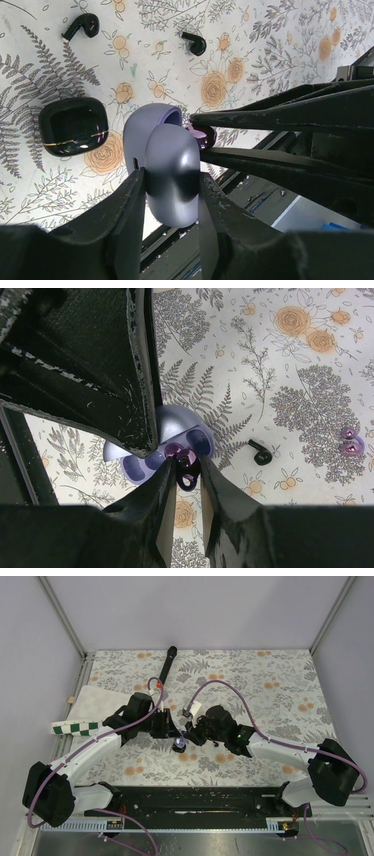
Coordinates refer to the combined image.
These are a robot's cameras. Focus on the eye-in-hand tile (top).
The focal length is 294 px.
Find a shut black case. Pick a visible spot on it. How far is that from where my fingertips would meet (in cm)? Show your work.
Where the fingertips would meet: at (170, 177), depth: about 14.9 cm
Shut black case: at (73, 126), depth: about 22.4 cm
Ahead = object depth - fingertip depth = 22.4 - 14.9 = 7.5 cm
Right of the fingertips: about -7.5 cm
Down from the fingertips: about -3.0 cm
Distance = sqrt(ahead^2 + right^2 + down^2) = sqrt(7.5^2 + (-7.5)^2 + (-3.0)^2) = 11.0 cm
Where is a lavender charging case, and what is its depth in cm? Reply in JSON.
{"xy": [167, 153], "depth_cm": 13.3}
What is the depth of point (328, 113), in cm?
12.1
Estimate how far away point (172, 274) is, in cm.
35.9
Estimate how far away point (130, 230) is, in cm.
8.6
